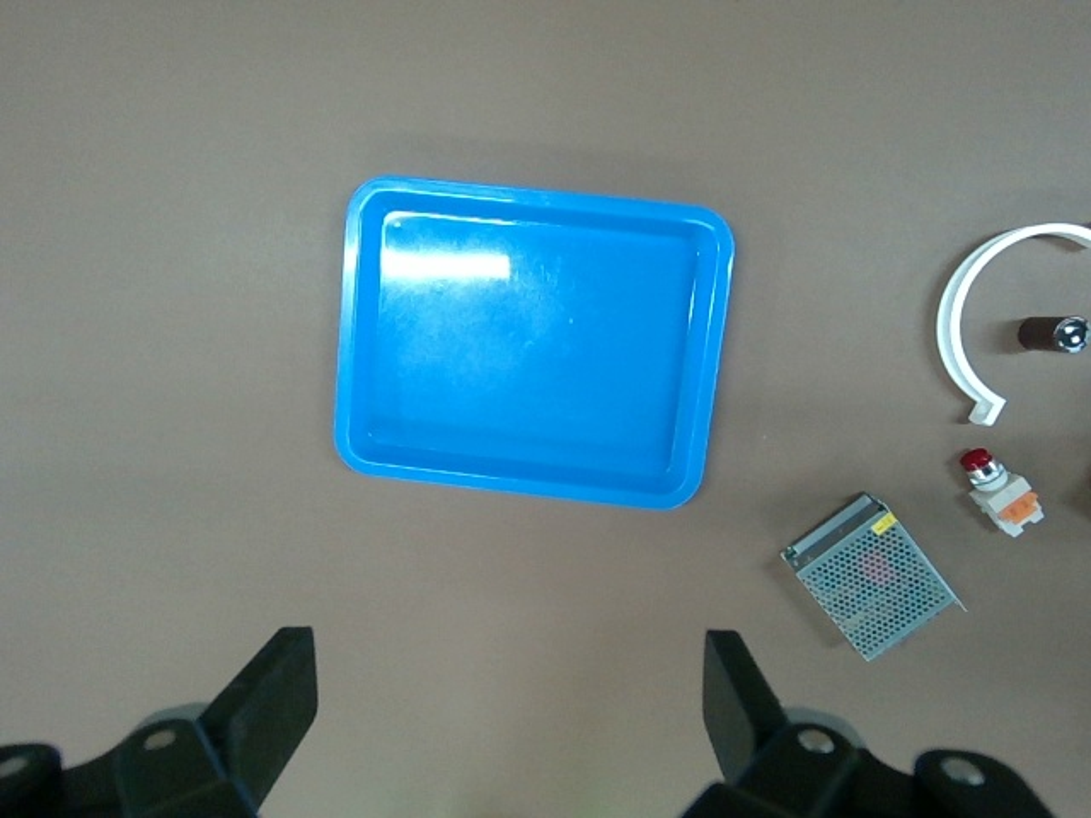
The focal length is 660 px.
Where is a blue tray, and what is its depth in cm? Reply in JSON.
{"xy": [532, 333], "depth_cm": 60.3}
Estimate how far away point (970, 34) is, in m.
0.549
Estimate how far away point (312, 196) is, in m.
0.594
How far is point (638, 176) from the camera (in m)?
0.579
